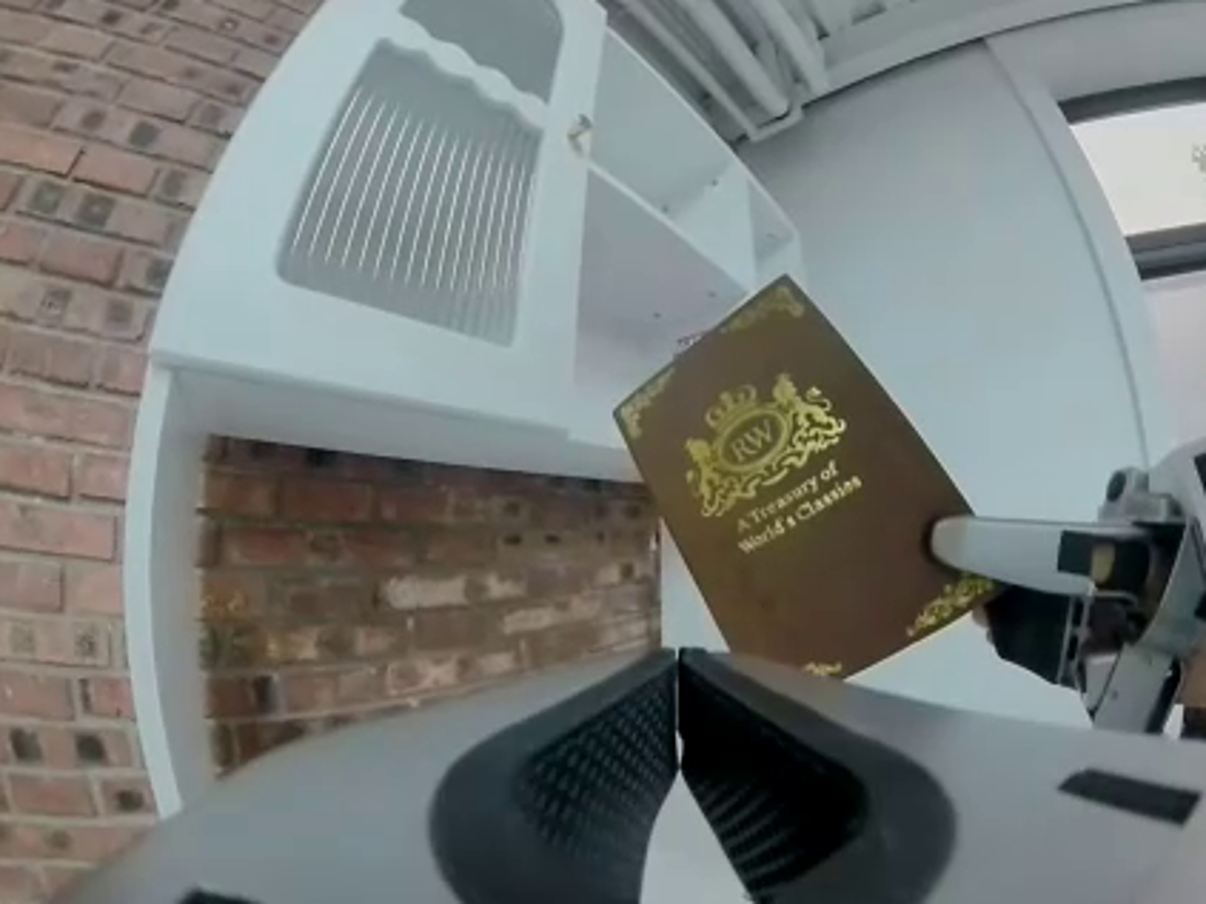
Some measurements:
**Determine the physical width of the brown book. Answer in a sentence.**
From the image, the width of the brown book is estimated at 149 mm.

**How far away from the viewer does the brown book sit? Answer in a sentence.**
Seen from the camera, the brown book lies at a depth of 229 mm.

